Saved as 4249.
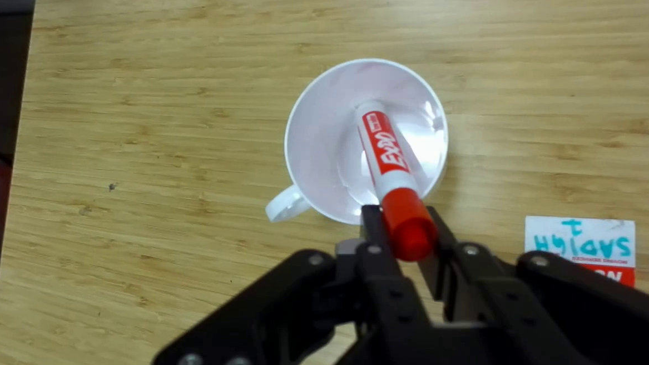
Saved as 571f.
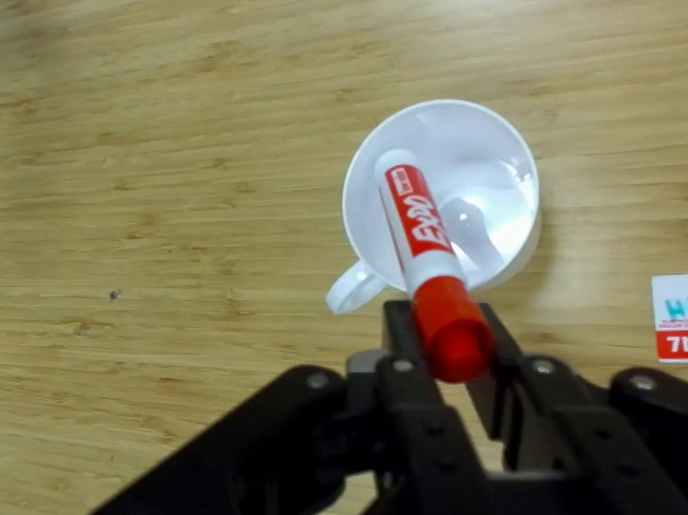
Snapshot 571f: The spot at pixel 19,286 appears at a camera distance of 411 mm.
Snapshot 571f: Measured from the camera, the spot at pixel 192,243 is 362 mm away.
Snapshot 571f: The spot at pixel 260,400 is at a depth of 113 mm.
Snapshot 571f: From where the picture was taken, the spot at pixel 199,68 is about 367 mm away.
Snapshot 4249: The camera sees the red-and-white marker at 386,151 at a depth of 185 mm.
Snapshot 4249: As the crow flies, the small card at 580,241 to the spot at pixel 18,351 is 444 mm.
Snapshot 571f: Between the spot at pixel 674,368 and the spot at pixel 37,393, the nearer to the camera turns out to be the spot at pixel 674,368.
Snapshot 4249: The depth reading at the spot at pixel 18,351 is 358 mm.
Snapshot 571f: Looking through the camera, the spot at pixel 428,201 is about 199 mm away.
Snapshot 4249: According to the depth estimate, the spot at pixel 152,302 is 316 mm from the camera.
